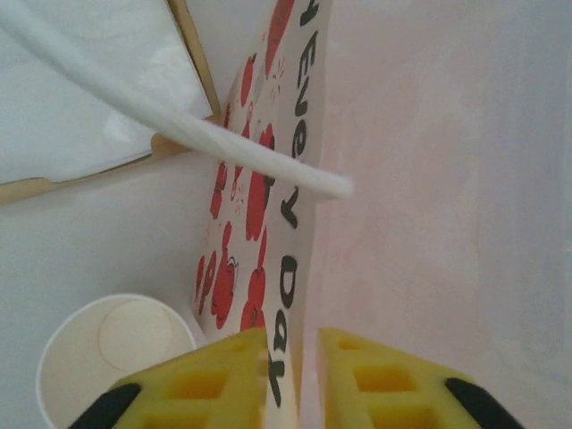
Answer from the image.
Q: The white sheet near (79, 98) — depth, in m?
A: The camera is 0.296 m from the white sheet near (79, 98).
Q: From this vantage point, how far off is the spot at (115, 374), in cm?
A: 29.7 cm or so.
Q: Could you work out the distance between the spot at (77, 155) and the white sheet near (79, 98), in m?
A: Looks like 0.049 m.
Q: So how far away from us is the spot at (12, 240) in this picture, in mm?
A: That's 286 mm.
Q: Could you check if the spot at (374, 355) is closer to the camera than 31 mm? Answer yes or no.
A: No.
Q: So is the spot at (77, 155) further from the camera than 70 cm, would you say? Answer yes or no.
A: No.
